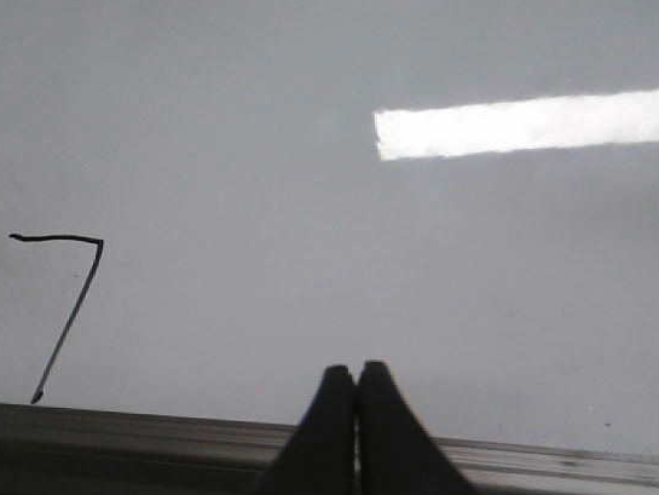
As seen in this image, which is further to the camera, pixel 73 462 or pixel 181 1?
pixel 181 1

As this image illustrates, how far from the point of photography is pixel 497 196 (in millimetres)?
284

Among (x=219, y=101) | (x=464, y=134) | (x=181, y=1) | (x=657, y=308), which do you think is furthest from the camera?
(x=181, y=1)

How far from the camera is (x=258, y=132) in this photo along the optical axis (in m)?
0.333

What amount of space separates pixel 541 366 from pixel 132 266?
8.51 inches

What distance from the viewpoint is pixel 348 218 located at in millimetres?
302

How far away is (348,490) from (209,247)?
0.257 meters

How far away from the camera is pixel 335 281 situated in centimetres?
29.4

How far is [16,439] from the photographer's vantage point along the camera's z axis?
310 millimetres

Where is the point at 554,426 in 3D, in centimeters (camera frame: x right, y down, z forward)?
(9.6, 7.6, 24.9)

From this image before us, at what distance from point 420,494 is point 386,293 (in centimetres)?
21.6

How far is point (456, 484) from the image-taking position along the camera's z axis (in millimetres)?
72

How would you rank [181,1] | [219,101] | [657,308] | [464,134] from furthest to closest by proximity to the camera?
[181,1] > [219,101] > [464,134] > [657,308]

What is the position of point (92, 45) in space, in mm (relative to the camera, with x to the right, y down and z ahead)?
(-149, -127, 384)

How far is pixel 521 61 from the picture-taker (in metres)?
0.302

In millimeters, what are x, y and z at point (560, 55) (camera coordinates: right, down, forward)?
(117, -97, 297)

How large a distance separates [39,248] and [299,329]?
0.543 feet

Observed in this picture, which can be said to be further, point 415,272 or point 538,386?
point 415,272

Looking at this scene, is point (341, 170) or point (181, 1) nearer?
point (341, 170)

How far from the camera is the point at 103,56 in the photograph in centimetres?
37.9

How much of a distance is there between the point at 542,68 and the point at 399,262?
0.403 feet

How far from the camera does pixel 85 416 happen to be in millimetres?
308

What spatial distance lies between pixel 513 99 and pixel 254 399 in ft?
0.645
